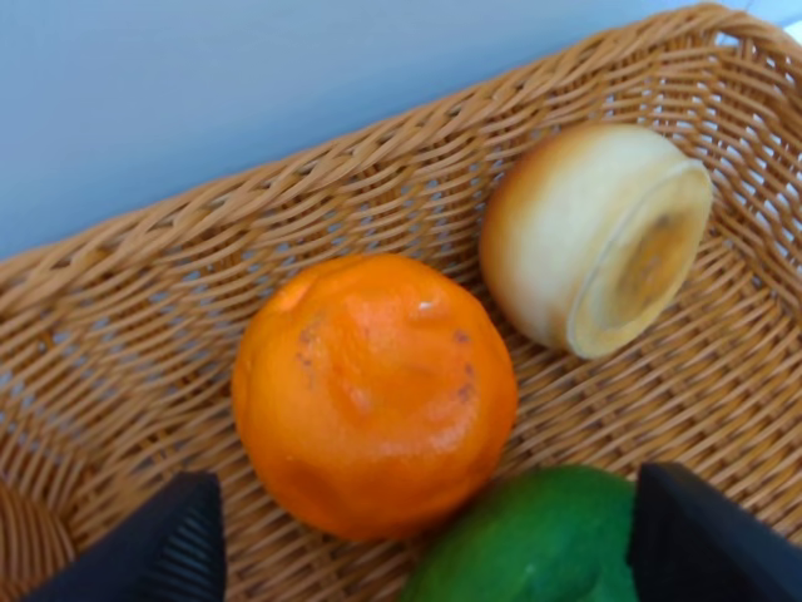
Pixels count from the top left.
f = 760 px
> In the direction the gripper is pointing, how far off is the basket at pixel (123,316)? Tell me briefly.
Roughly 0.080 meters ahead of the tips.
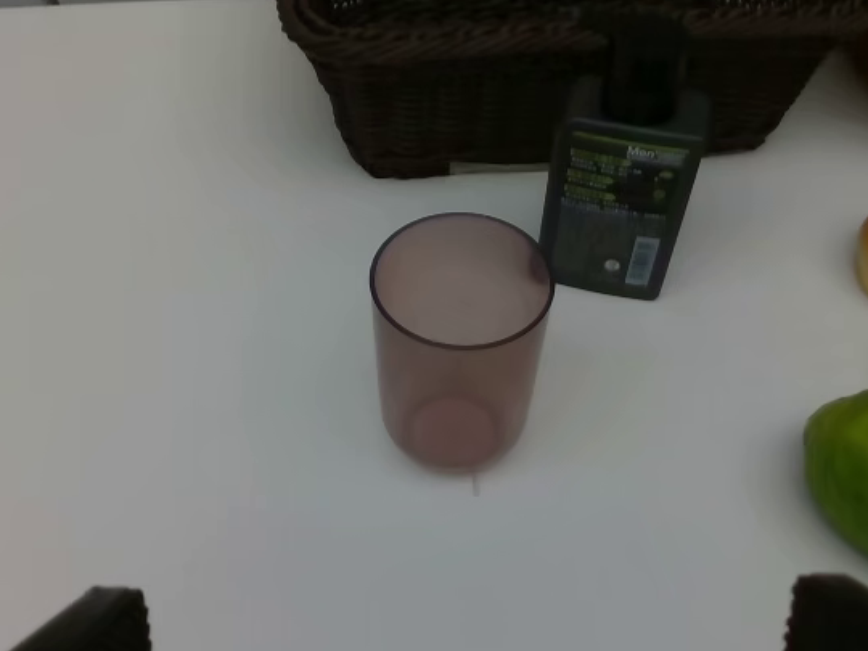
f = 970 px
> In the direction the gripper is pointing, how far off is the mauve cup? Tell me briefly.
Roughly 0.270 meters ahead of the tips.
